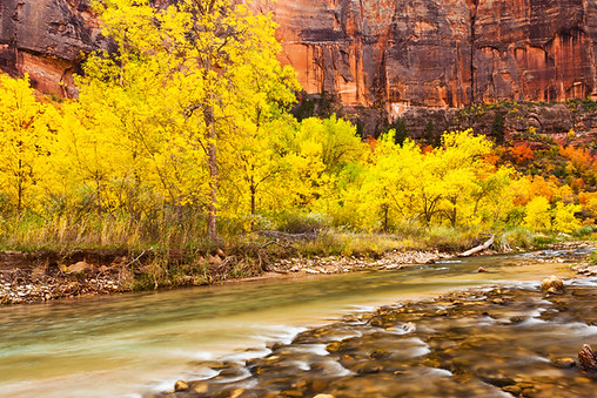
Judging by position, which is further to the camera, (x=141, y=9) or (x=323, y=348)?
(x=141, y=9)

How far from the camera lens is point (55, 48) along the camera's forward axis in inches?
2810

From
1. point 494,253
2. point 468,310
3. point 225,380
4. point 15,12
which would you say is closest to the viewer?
point 225,380

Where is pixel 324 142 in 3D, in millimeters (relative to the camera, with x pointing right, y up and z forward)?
(2132, 4356, 29199)

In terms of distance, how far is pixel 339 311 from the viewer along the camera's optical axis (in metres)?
5.81

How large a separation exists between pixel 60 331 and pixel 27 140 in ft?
39.9

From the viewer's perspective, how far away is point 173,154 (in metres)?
11.9

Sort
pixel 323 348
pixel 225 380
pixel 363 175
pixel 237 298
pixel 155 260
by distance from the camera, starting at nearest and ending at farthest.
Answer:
1. pixel 225 380
2. pixel 323 348
3. pixel 237 298
4. pixel 155 260
5. pixel 363 175

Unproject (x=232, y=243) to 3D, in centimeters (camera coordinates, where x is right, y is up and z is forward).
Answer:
(-205, -142, 1184)

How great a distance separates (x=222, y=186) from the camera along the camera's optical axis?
1343cm

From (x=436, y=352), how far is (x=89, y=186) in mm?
12244

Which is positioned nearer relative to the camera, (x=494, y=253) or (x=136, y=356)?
(x=136, y=356)

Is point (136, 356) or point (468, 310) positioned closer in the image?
point (136, 356)

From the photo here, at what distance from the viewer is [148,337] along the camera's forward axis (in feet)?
15.7

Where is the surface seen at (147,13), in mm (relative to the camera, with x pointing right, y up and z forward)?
(-4523, 5597, 11986)

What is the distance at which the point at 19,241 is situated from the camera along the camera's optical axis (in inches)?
380

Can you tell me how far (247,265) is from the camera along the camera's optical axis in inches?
451

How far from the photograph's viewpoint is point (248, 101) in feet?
44.1

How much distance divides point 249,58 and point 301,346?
11.0 metres

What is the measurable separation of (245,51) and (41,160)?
8.59 metres

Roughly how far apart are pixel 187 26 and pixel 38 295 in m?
8.78

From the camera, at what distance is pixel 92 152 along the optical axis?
13.7m

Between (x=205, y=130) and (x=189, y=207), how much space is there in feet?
8.37
